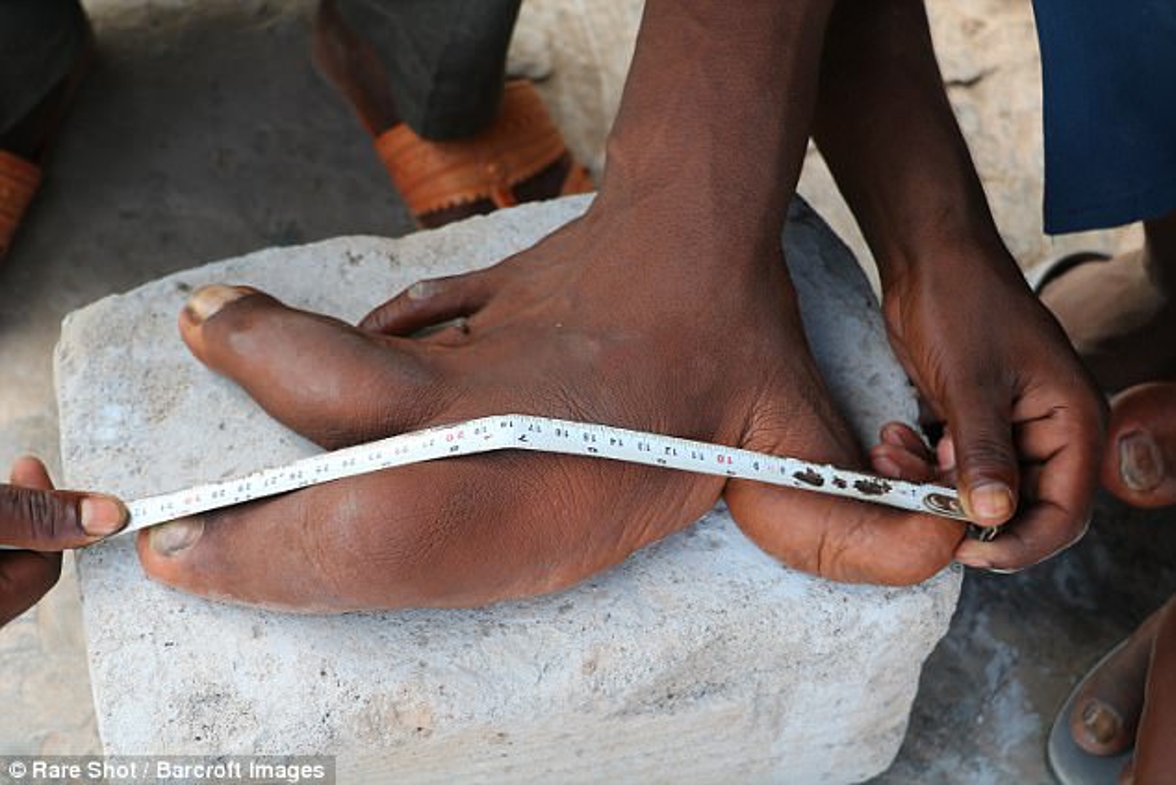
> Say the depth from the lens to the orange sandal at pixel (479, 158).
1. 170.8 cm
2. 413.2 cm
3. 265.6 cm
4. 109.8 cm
4
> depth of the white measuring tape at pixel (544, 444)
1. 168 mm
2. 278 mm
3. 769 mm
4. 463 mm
3
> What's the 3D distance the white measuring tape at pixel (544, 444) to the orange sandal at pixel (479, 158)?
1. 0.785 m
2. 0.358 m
2
